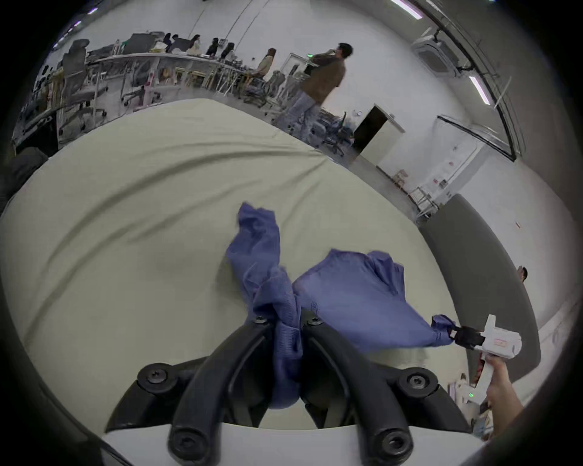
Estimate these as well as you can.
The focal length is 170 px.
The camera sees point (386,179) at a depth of 232.6 inches.
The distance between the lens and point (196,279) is 8.9 inches.
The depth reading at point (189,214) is 11.3 inches.
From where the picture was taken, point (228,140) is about 21.0 inches away.
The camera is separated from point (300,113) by 103.2 inches.
